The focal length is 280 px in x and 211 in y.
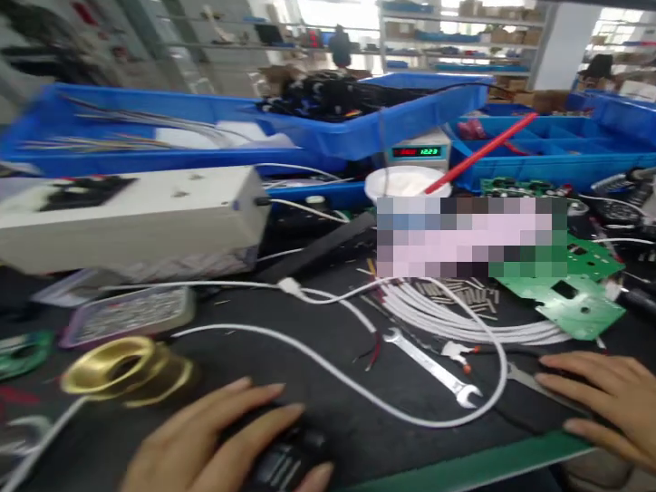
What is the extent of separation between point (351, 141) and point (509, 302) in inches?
14.68

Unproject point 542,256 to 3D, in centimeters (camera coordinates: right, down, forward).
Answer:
(25.1, 2.3, 28.5)

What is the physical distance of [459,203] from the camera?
47.0 centimetres

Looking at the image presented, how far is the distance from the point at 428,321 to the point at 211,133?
648 millimetres

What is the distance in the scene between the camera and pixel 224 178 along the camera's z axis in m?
0.376

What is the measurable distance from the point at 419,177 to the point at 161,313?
0.396 metres

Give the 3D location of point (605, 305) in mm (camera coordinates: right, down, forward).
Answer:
(295, 95, 242)

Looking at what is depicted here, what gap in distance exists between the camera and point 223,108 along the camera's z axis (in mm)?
664

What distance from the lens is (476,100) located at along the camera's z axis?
0.469 metres

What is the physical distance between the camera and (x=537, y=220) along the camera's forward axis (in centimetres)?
28.4

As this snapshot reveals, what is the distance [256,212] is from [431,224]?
29.0 cm

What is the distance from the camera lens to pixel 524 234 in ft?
0.950

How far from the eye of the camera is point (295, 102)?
1.629ft

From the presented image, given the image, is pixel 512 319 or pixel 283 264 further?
pixel 283 264

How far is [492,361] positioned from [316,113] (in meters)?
0.562

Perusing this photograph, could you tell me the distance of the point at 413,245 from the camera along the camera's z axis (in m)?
0.364

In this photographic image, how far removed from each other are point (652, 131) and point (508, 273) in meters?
0.544

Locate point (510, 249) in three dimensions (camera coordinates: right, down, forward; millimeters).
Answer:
(217, 12, 302)

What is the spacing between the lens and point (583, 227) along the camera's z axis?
38.3 centimetres
